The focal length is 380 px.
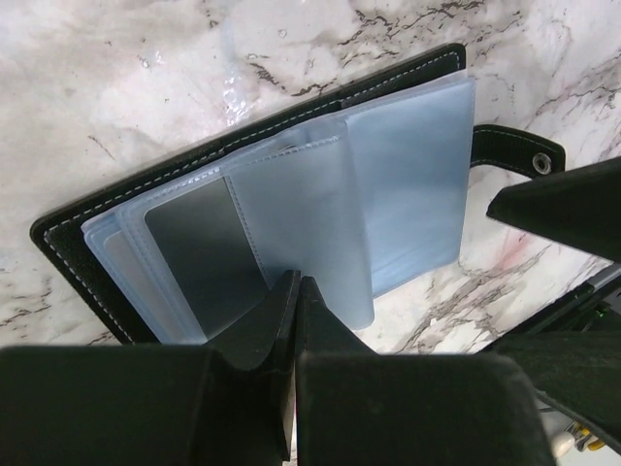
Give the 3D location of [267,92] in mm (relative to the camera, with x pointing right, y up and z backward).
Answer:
(-15, 46, -121)

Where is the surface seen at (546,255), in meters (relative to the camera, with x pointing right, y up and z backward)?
(0.179, -0.014, -0.289)

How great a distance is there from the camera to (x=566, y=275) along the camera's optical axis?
0.33m

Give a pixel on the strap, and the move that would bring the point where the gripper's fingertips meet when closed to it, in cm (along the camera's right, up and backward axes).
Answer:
(514, 151), offset (9.5, 5.6, -1.6)

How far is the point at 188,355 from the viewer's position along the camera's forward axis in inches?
1.33

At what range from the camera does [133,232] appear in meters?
0.11

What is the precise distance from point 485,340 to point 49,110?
319 mm

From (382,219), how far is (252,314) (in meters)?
0.08

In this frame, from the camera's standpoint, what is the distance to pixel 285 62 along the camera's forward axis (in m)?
0.12

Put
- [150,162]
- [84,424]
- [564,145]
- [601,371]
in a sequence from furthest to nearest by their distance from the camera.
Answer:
1. [564,145]
2. [150,162]
3. [601,371]
4. [84,424]

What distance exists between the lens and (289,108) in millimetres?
127

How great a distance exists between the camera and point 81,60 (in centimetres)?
9.3

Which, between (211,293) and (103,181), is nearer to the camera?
(103,181)

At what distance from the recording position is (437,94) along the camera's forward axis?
134mm

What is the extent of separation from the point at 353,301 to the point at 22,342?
4.81 inches

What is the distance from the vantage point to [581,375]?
0.09m

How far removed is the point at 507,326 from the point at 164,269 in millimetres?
297

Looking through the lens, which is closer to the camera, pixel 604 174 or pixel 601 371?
pixel 601 371
